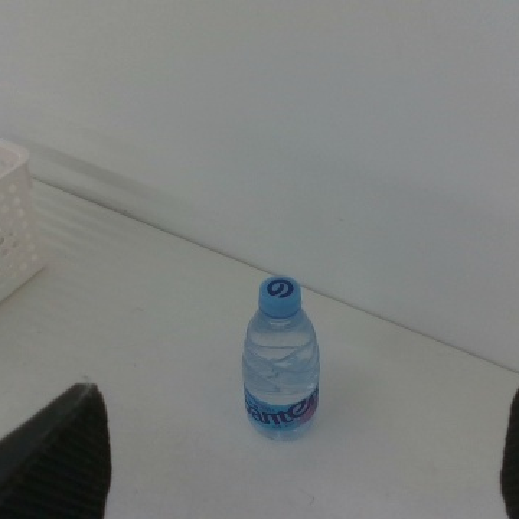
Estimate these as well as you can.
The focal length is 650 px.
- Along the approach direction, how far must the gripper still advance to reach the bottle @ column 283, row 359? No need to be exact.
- 35 cm
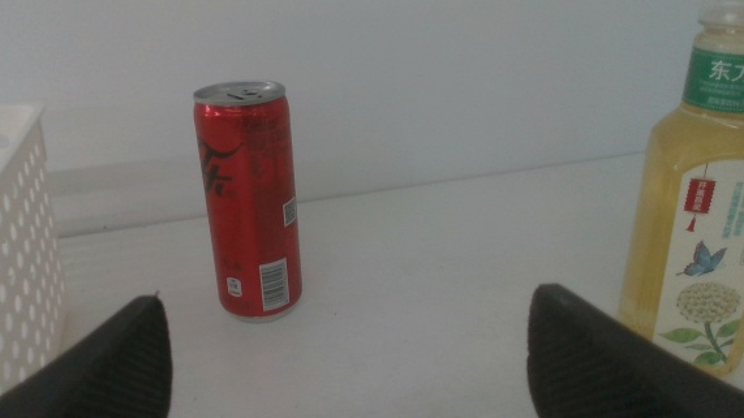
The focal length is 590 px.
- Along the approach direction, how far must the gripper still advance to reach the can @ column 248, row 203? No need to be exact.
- 21 cm
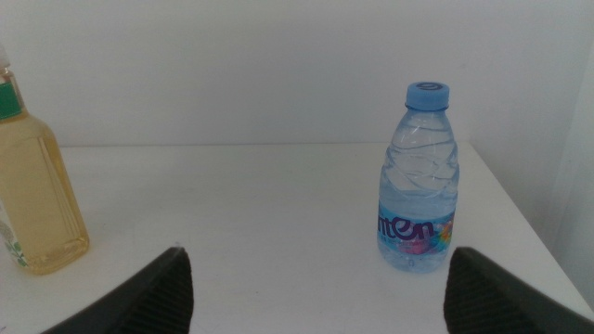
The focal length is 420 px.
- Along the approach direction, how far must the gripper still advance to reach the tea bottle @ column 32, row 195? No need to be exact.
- 23 cm
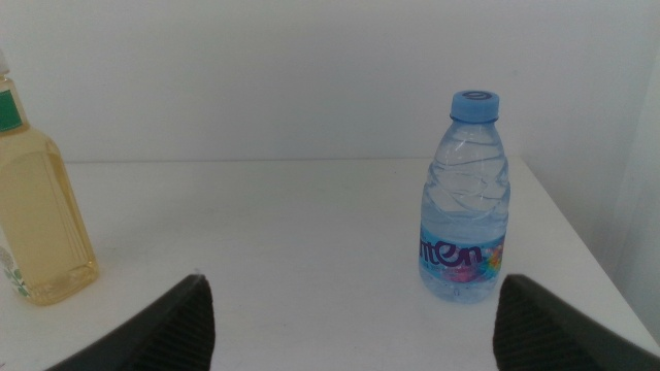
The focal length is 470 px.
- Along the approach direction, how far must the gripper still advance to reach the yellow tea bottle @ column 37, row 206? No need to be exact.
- 23 cm
